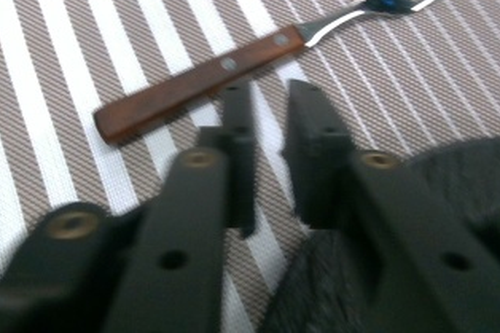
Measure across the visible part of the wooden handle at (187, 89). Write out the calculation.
Actual size ≈ 9.6 cm
Opposite edges: (98, 130), (301, 38)
Size in the image = √((301 − 98)² + (130 − 38)²) = 223 px
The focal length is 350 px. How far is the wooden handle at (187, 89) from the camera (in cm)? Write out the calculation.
Depth = focal length × actual size ÷ size in the image = 350 × 9.6 ÷ 223 = 15.1 cm
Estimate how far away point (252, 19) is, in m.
0.170
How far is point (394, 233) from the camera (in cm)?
6.0
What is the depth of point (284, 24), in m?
0.169
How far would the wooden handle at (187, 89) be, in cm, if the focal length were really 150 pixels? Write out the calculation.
Depth = focal length × actual size ÷ size in the image = 150 × 9.6 ÷ 223 = 6.5 cm
